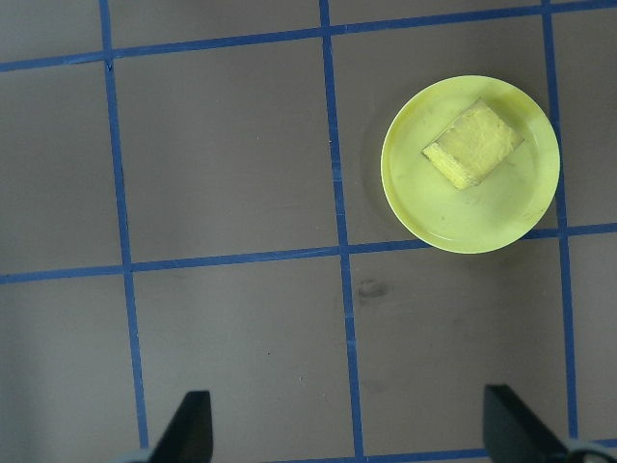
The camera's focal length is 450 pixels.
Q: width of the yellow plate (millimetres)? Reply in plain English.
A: The breadth of the yellow plate is about 185 mm.
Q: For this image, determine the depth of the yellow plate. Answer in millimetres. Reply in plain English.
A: The distance from the camera to the yellow plate comes out to 480 mm.
